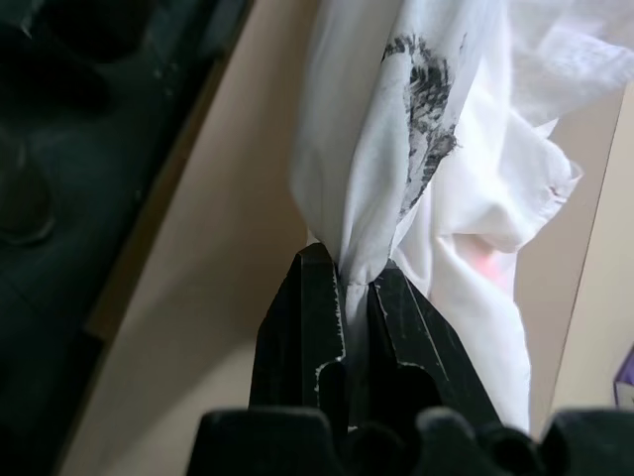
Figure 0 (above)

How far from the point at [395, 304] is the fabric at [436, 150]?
1.3 inches
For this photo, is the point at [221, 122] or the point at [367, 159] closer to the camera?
the point at [367, 159]
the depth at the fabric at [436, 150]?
3.1 inches
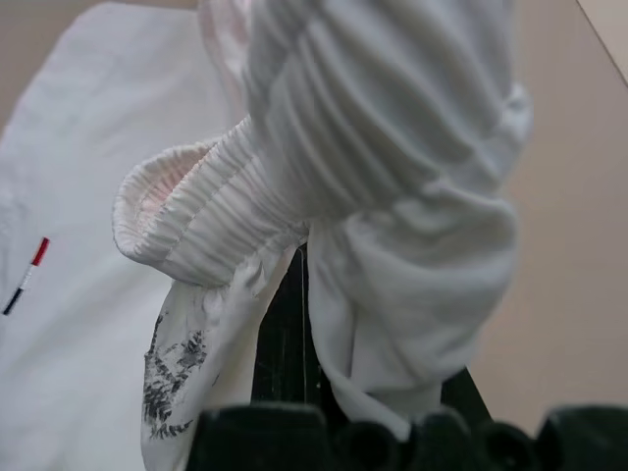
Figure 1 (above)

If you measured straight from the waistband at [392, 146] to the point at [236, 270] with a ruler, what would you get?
1.6 inches
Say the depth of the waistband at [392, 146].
2.9 inches
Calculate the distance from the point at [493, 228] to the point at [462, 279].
0.5 inches
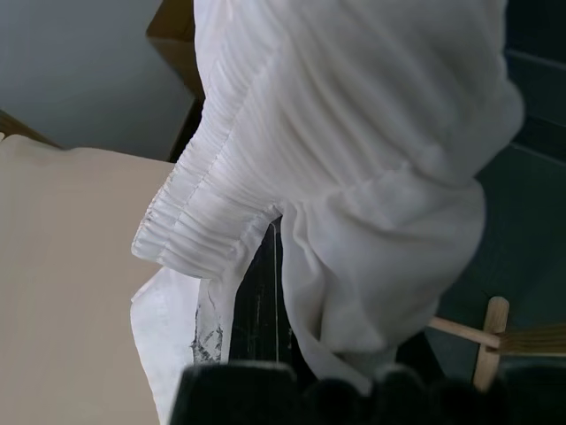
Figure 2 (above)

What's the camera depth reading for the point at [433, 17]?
3.8 inches
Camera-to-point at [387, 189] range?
3.7 inches
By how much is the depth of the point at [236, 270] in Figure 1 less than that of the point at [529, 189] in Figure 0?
3.5 inches
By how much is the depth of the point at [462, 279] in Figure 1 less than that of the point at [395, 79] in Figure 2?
0.9 inches
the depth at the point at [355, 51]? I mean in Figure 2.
3.9 inches
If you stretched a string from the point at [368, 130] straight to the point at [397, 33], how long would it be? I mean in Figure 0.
0.7 inches
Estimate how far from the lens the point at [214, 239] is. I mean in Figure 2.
4.3 inches
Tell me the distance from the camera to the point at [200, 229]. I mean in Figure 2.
4.3 inches
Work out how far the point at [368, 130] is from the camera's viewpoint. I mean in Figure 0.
2.6 inches
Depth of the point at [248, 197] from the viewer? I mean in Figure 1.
3.2 inches
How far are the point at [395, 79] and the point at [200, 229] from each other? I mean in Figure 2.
2.9 inches
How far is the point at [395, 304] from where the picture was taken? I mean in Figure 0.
2.6 inches
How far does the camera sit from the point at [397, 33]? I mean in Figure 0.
2.6 inches
